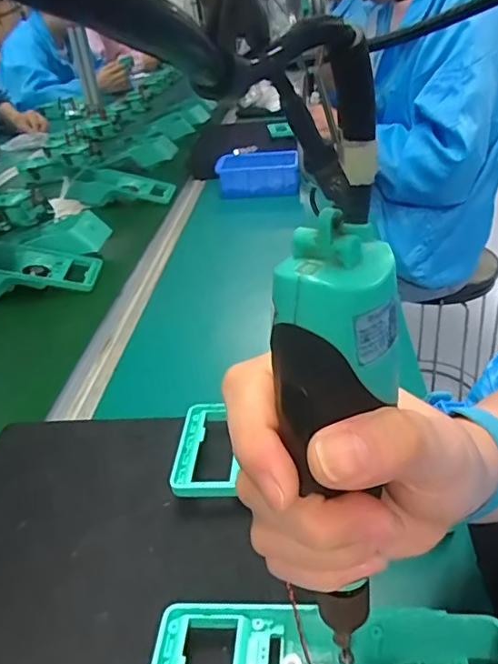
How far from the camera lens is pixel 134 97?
1.810 metres

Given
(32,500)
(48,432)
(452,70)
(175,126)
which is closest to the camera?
(32,500)

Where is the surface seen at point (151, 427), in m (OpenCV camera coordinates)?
(-0.076, 0.074, 0.434)

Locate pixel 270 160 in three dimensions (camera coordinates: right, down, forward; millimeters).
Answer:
(39, -306, 958)

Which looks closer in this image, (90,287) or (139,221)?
(90,287)

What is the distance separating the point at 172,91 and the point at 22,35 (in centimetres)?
67.9

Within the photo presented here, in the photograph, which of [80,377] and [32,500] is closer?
[32,500]

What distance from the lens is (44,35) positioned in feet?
6.158

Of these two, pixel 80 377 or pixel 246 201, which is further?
pixel 246 201

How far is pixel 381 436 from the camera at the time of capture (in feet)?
0.517

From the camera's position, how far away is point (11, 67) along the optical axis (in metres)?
1.771

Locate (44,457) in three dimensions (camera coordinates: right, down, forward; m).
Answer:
(-0.150, 0.091, 0.411)

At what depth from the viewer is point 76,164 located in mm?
1189

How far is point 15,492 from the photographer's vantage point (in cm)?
38.6

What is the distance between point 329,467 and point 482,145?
915 mm

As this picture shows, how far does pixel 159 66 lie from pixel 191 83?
0.262 metres

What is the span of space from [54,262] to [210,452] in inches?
18.60

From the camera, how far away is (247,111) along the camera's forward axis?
1.590 meters

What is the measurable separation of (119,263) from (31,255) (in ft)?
0.387

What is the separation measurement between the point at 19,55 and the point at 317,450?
81.24 inches

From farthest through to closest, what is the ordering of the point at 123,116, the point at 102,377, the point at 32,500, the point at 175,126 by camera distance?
1. the point at 123,116
2. the point at 175,126
3. the point at 102,377
4. the point at 32,500

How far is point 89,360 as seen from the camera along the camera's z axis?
57.2 cm

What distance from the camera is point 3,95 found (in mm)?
1631
